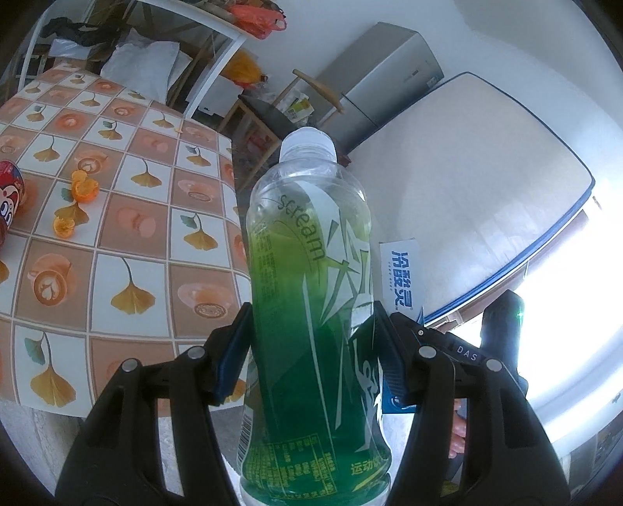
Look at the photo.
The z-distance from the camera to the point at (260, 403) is 78 millimetres.
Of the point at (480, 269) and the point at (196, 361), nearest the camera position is the point at (196, 361).
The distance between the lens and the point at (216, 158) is 459 millimetres.
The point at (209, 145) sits 469 millimetres from the camera.
